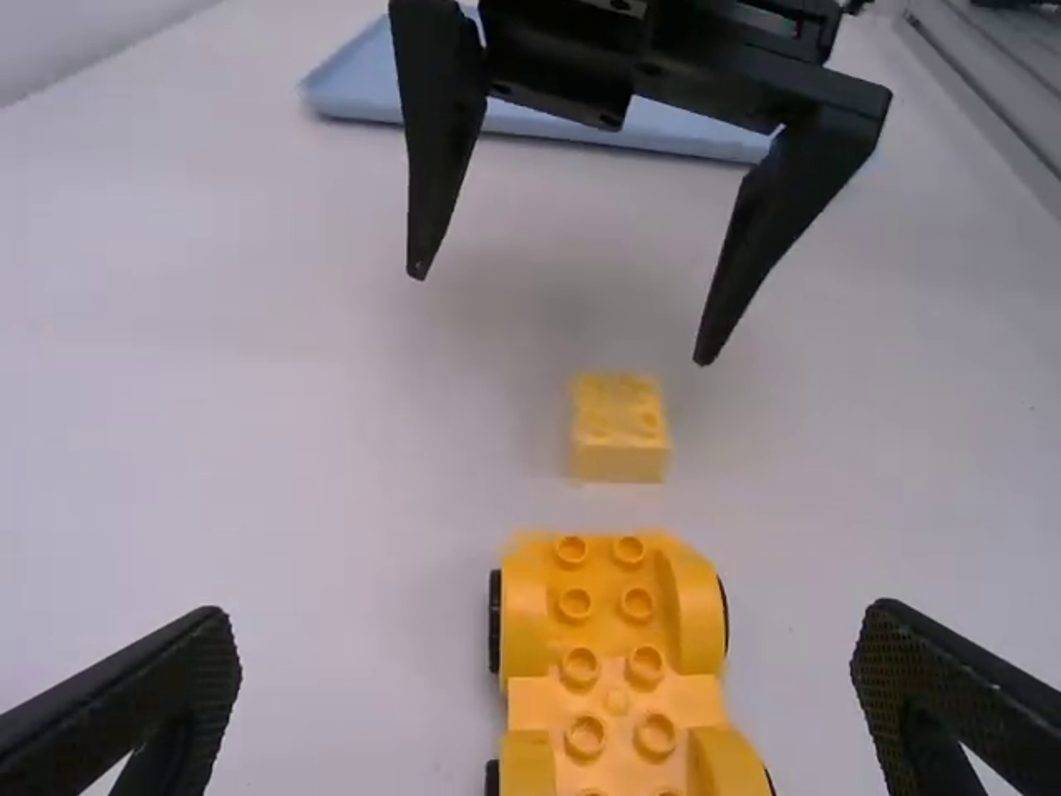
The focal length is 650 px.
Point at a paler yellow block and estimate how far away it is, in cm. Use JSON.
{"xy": [620, 435], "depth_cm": 21.6}
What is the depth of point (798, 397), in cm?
26.2
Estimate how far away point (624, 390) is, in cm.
23.0
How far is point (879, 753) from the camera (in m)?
0.09
